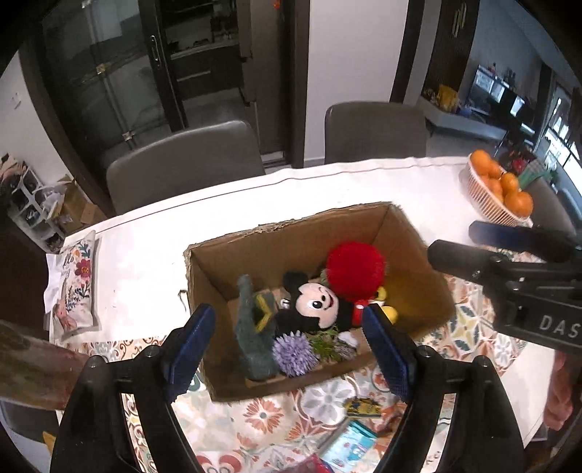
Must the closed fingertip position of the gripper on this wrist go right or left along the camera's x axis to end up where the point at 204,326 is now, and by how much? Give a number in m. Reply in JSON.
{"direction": "left", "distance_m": 0.041}

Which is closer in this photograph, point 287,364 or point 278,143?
point 287,364

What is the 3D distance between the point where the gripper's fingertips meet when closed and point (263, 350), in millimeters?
134

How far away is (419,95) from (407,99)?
24.0cm

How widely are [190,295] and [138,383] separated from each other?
0.408 ft

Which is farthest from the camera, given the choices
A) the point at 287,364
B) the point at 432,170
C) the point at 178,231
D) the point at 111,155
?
the point at 111,155

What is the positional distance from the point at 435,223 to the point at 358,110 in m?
0.332

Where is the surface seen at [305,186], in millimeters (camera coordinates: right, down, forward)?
(35, -125, 449)

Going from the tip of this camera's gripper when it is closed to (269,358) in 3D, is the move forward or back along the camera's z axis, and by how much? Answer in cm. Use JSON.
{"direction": "forward", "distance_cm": 10.3}

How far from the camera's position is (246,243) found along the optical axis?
220 mm

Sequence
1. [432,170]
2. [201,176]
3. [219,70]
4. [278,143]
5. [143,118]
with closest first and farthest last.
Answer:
[201,176]
[432,170]
[143,118]
[278,143]
[219,70]

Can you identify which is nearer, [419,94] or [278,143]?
[278,143]

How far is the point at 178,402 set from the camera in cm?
24.0

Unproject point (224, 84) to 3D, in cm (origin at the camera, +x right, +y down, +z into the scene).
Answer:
(-82.9, -212.5, 226.6)

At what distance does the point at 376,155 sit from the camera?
0.535 meters

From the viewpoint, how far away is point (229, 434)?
8.74 inches

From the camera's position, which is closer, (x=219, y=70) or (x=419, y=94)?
(x=419, y=94)

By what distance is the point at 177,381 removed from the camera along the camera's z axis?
2.68 inches

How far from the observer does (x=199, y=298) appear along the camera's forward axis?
195 millimetres

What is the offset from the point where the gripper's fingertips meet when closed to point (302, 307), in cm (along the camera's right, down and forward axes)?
(1.7, 3.7, 12.9)

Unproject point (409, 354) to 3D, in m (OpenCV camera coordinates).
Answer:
(0.048, 0.042, 0.072)

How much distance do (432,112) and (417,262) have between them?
8.311 feet

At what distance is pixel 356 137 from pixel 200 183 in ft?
1.290

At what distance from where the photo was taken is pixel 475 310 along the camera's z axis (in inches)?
11.89

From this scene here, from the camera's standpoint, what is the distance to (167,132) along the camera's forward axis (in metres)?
1.099

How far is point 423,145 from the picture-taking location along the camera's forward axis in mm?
562

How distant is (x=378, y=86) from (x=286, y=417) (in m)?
1.562
